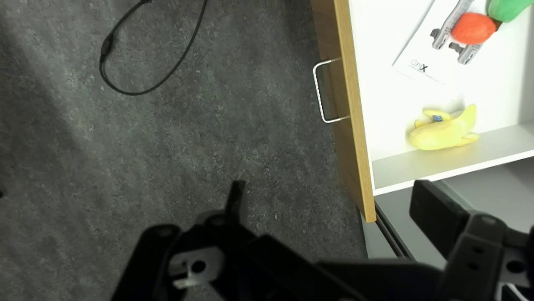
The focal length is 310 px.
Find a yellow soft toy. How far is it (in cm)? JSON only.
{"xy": [444, 131], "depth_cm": 56.0}
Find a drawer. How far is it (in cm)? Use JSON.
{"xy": [355, 113], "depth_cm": 44.6}
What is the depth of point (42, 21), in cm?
116.3
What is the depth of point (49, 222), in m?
1.577
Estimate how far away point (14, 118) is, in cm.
132.6
